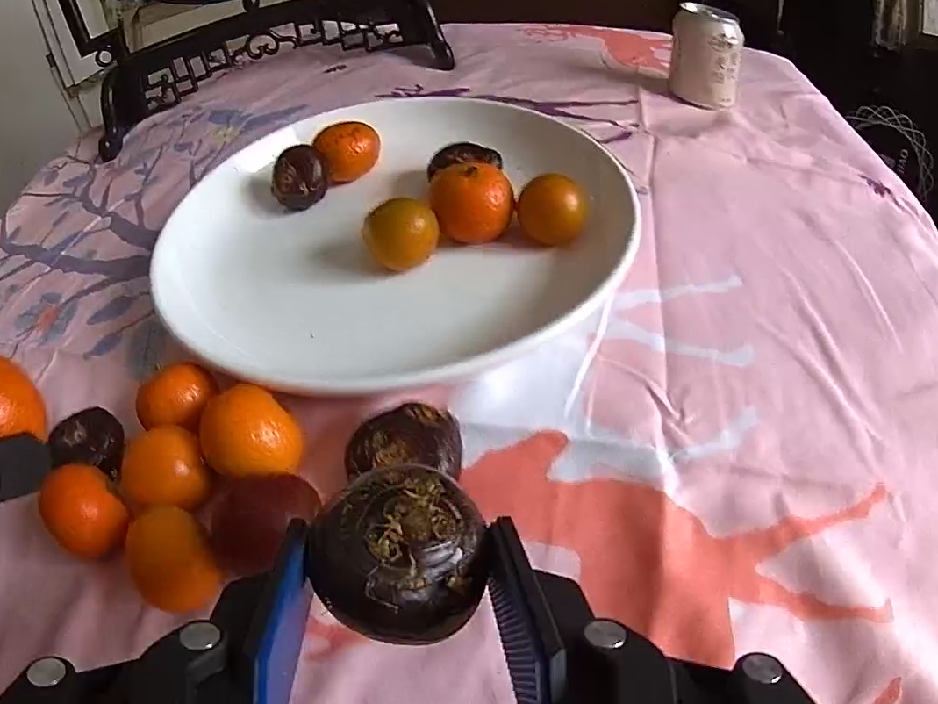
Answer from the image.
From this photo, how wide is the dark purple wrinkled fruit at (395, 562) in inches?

In reality, the dark purple wrinkled fruit at (395, 562) is 1.4 inches wide.

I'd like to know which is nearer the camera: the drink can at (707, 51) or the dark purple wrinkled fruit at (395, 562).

For the drink can at (707, 51) versus the dark purple wrinkled fruit at (395, 562), closer to the camera is the dark purple wrinkled fruit.

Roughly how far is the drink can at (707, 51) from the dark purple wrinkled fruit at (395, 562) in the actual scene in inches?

The distance of the drink can at (707, 51) from the dark purple wrinkled fruit at (395, 562) is about 18.2 inches.

